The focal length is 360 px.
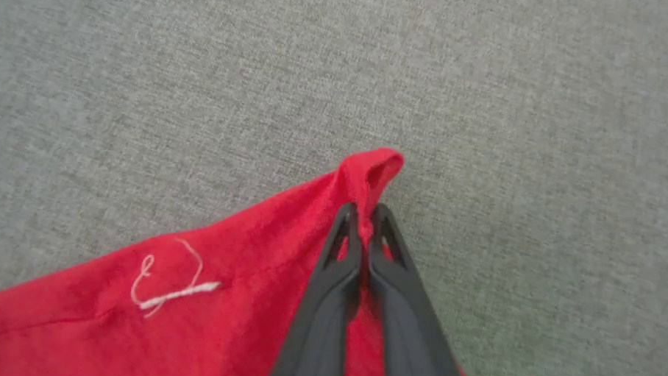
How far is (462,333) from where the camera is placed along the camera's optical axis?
120 mm

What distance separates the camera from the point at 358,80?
5.47 inches

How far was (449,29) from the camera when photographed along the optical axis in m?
0.146

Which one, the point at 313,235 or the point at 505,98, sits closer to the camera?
the point at 313,235

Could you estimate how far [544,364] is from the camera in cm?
11.9

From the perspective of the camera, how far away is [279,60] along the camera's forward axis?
0.140 m

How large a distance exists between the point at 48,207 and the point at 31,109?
3.8 centimetres

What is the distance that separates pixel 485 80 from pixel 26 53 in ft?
0.582

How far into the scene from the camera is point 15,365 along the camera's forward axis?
11.1 cm

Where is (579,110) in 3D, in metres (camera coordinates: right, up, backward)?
(0.100, 0.032, -0.139)

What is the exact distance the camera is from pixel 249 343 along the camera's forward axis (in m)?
0.113

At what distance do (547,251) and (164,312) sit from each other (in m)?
0.129

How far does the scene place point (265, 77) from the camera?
0.138 meters

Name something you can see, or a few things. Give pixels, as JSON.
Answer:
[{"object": "loose white thread", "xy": [190, 290]}, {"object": "garment", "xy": [371, 170]}]

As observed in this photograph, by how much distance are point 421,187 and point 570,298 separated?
6.5cm

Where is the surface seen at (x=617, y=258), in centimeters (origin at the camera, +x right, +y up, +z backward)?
(10.4, -2.6, -12.6)
